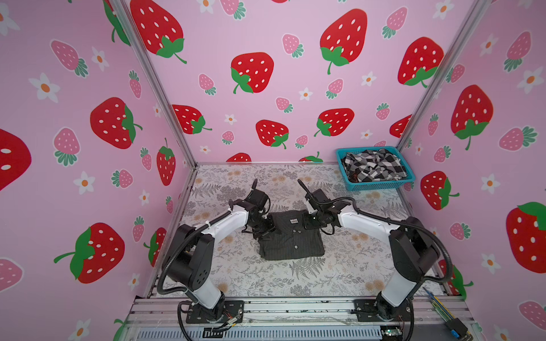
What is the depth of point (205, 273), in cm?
48.2
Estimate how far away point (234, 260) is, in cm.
87.7
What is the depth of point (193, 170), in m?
1.25
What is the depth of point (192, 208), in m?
1.04
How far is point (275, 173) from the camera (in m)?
1.19
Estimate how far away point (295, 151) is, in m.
1.20
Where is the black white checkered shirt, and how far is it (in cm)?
(361, 166), 107.9 cm
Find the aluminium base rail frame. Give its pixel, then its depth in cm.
(152, 319), 74.0 cm
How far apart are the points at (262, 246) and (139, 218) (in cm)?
49.3
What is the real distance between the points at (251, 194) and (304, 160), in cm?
59.9
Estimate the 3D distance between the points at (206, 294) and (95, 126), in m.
0.58
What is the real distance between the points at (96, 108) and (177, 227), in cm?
57.8
